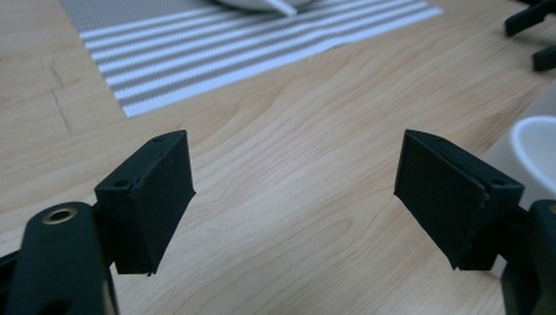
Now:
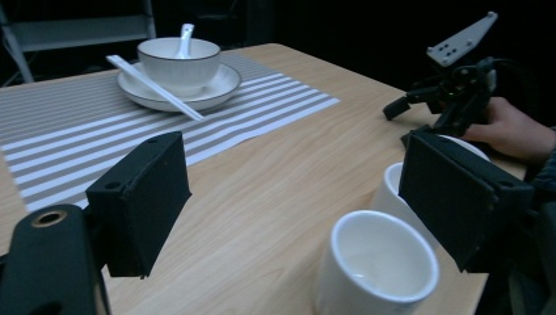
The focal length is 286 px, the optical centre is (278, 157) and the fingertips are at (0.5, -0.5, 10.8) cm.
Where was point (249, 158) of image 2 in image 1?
[344, 65]
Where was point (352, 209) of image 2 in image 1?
[471, 133]
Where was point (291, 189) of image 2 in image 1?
[398, 103]
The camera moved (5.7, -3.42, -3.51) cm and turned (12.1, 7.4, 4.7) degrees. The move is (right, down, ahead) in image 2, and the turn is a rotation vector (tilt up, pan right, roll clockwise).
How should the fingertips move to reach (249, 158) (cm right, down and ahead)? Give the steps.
Match in image 1: (344, 65)
Lens distortion: small
Corrected for the turn = (344, 65) rotated by (-12.1, -7.4, -4.7) degrees = (299, 126)
Disparity in x = 299 − 249 = 50 px
Pixels from centre = 299 − 278 = 21 px
Depth = (focal length × move right − pixels from centre × move ahead) ÷ disparity = (286 × 5.7 − 21 × (-3.51)) ÷ 50 = (1630.2 − (-73.71)) ÷ 50 = 1703.91 ÷ 50 = 34.1 cm
Right of the camera = (x − centre x) × depth ÷ focal length = (249 − 278) × 34.1 ÷ 286 = -3.5 cm
Down from the camera = (y − centre y) × depth ÷ focal length = (158 − 157) × 34.1 ÷ 286 = 0.1 cm
From the fingertips = (right, down, depth) − fingertips = (-3.5, 0.1, 34.1) − (0.5, -0.5, 10.8) = (-4.0, 0.6, 23.3) cm
Would closing now pinch that exact spot? no
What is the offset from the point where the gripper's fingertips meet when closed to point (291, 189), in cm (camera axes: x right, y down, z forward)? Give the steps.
Match in image 1: (398, 103)
Lens distortion: small
Corrected for the turn = (398, 103) rotated by (-12.1, -7.4, -4.7) degrees = (353, 157)
Disparity in x = 353 − 291 = 62 px
Pixels from centre = 353 − 278 = 75 px
Depth = (focal length × move right − pixels from centre × move ahead) ÷ disparity = (286 × 5.7 − 75 × (-3.51)) ÷ 62 = (1630.2 − (-263.25)) ÷ 62 = 1893.45 ÷ 62 = 30.5 cm
Right of the camera = (x − centre x) × depth ÷ focal length = (291 − 278) × 30.5 ÷ 286 = 1.4 cm
Down from the camera = (y − centre y) × depth ÷ focal length = (189 − 157) × 30.5 ÷ 286 = 3.4 cm
From the fingertips = (right, down, depth) − fingertips = (1.4, 3.4, 30.5) − (0.5, -0.5, 10.8) = (0.9, 3.9, 19.7) cm
Would closing now pinch that exact spot? no
